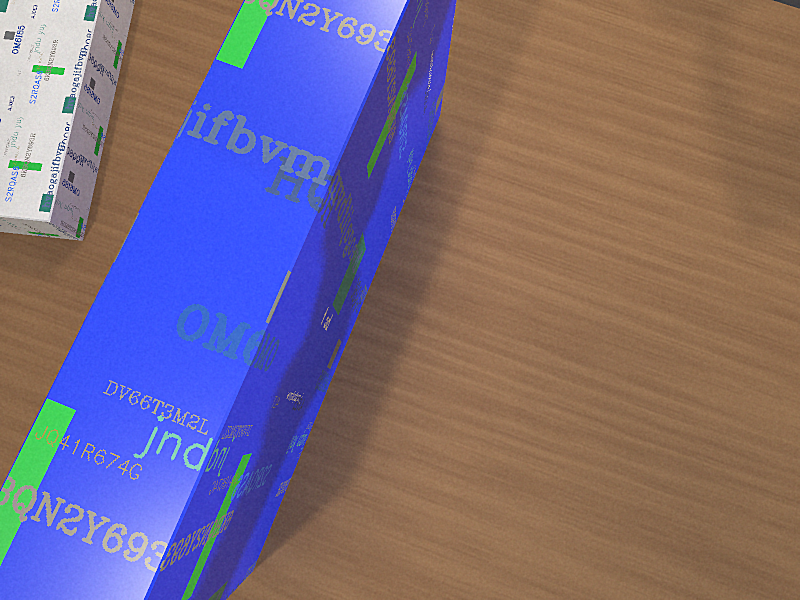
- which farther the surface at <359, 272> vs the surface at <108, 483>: The surface at <359, 272>
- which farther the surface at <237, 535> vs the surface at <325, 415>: The surface at <325, 415>
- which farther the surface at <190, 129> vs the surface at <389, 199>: The surface at <389, 199>
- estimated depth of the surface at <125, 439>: 175mm
